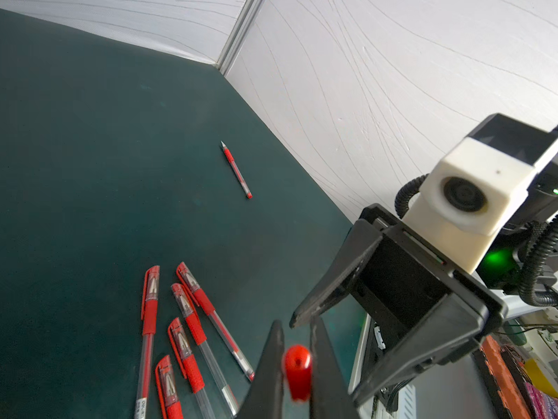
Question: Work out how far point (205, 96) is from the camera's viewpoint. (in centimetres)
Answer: 55.9 centimeters

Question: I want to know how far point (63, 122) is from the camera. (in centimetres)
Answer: 30.2 centimeters

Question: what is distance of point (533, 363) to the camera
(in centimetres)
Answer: 54.4 centimeters

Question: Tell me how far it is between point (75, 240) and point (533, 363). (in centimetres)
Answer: 93.0 centimeters

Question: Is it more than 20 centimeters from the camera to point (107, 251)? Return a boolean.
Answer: true

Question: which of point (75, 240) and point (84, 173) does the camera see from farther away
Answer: point (84, 173)

